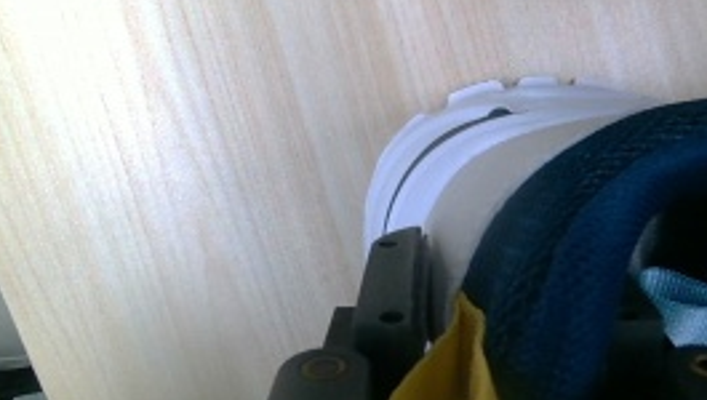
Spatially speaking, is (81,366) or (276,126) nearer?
(276,126)

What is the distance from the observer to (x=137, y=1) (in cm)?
17.0

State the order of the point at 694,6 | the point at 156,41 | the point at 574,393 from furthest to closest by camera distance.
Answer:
1. the point at 156,41
2. the point at 694,6
3. the point at 574,393

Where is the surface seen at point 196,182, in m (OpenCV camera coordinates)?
(-0.044, -0.005, 0.174)

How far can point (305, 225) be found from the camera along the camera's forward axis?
16.9 cm

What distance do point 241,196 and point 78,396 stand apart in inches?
3.43

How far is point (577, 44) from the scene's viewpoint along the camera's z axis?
14.6 cm

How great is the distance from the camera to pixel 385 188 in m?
0.154

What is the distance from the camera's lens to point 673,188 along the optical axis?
0.077 meters

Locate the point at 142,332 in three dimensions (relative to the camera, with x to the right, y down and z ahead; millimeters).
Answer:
(-64, 41, 185)

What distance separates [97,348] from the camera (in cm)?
18.9

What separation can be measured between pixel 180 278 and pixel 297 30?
0.263 feet

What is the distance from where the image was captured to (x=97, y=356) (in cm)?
19.0

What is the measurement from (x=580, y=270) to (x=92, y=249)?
0.155 m

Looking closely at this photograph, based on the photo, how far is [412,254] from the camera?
97mm

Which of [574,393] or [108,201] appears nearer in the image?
[574,393]

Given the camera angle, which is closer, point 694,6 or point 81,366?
point 694,6

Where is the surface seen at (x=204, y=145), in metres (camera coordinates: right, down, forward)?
(-0.041, -0.015, 0.172)

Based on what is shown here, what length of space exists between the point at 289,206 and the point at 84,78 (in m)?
0.068

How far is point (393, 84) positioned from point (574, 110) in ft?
0.164

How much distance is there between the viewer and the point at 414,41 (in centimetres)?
15.5

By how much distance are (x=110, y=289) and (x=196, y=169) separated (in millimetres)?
47

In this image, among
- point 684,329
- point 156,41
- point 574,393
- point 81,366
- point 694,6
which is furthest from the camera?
point 81,366
